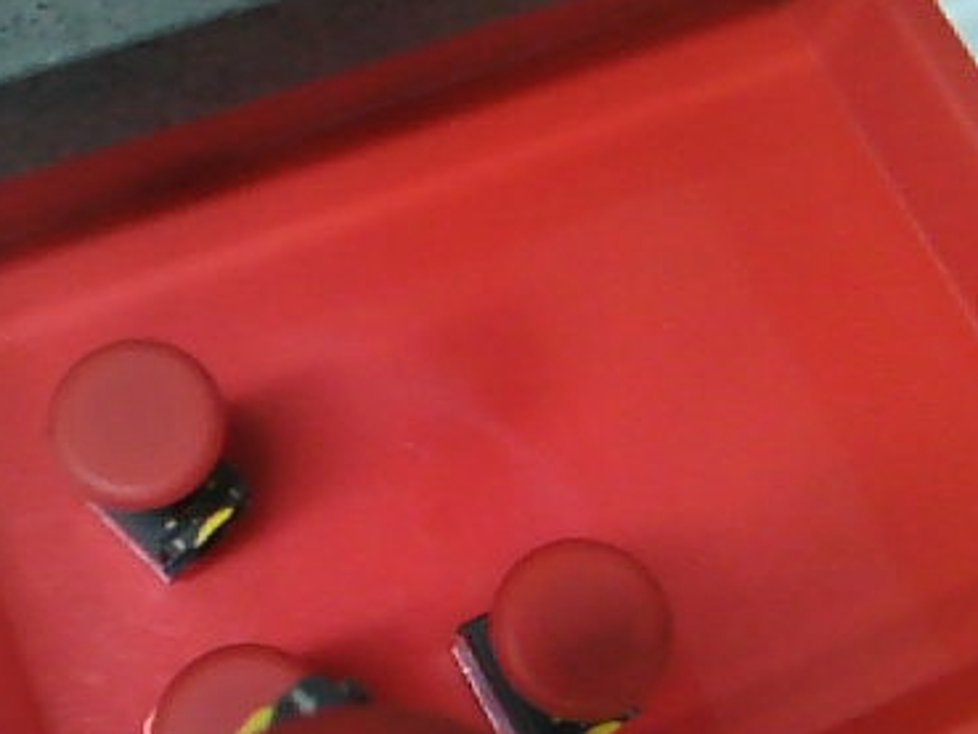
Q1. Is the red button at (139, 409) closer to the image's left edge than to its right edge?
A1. yes

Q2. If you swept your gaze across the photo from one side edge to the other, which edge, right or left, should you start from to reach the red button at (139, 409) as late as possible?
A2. right

